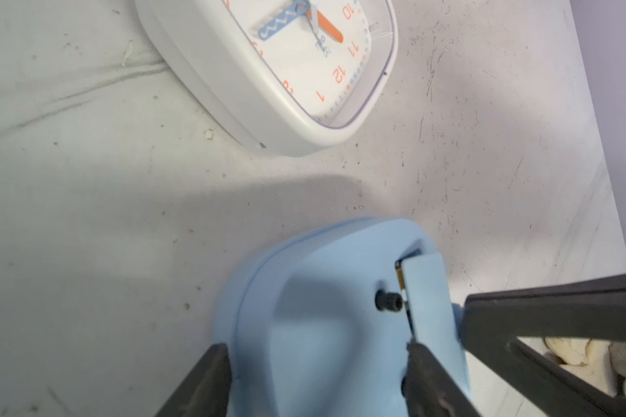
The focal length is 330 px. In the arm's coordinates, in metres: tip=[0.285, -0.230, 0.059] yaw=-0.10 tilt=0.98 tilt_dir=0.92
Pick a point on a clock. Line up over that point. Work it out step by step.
Clock: at (266, 13)
Going straight down, the gripper lands at: (320, 362)
Offset right in the image ≈ -0.024 m
Offset up in the image ≈ 0.104 m
Image right, in the arm's axes = (cos(yaw), sin(yaw)) = (cos(-0.10), sin(-0.10)) = (0.995, -0.100)
Image up, in the arm's axes = (-sin(yaw), cos(yaw)) = (0.100, 0.995)
Move = offset right × image right + offset up × image up = -0.024 × (0.995, -0.100) + 0.104 × (0.100, 0.995) = (-0.013, 0.106) m
Goal = tip + move = (0.285, -0.230) + (-0.013, 0.106) = (0.272, -0.124) m
Length of the move = √((-0.013)² + 0.106²) = 0.107 m
Lined up already (within 0.02 m)? 0.107 ≥ 0.02, so no
